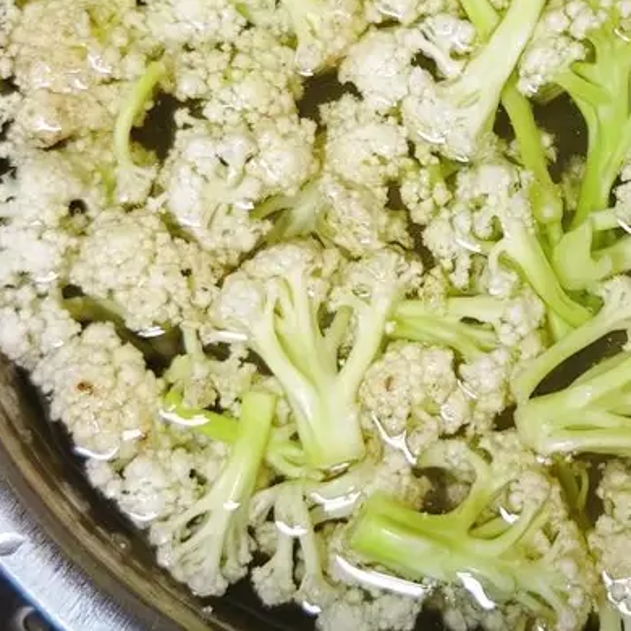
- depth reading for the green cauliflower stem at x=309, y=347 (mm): 393
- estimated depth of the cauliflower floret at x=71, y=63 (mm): 390
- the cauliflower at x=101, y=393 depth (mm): 385
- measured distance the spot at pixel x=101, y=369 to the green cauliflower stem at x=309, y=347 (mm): 47
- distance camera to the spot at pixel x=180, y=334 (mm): 401
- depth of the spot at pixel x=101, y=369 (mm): 386
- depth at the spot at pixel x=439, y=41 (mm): 397
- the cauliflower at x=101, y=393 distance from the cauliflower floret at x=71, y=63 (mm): 75
